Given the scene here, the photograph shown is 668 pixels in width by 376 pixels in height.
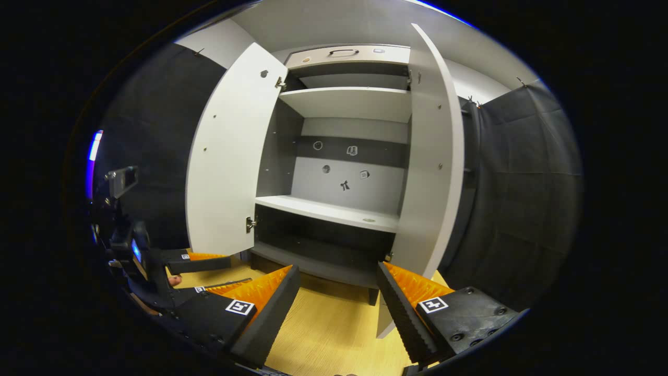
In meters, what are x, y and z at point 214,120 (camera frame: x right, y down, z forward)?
(-0.295, -0.200, 0.295)

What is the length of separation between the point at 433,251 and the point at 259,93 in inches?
23.93

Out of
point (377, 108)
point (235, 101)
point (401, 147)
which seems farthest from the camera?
point (401, 147)

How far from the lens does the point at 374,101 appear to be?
0.484m

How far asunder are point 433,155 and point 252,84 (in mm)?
523

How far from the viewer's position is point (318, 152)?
724mm

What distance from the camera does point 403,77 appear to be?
0.465m

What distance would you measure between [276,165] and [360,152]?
35.0 cm

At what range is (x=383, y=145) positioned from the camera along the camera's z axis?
2.139 ft

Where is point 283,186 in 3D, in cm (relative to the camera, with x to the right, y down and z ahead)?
(-22.2, -2.9, 69.1)

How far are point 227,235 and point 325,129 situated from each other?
2.051 feet

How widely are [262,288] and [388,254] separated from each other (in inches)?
17.03

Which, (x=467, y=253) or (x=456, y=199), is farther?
(x=467, y=253)

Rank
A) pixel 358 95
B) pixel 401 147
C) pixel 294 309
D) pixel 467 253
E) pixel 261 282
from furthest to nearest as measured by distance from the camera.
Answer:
pixel 467 253 → pixel 401 147 → pixel 358 95 → pixel 294 309 → pixel 261 282

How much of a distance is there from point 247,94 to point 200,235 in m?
0.466

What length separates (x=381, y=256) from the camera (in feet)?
2.221

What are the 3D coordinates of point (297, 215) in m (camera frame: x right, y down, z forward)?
(-0.181, 0.132, 0.790)

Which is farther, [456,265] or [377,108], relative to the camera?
[456,265]

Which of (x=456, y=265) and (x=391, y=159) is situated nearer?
(x=391, y=159)

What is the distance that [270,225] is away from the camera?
634mm

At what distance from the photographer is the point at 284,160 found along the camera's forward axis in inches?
26.01

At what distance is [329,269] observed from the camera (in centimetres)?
53.0

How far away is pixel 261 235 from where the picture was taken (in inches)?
23.04
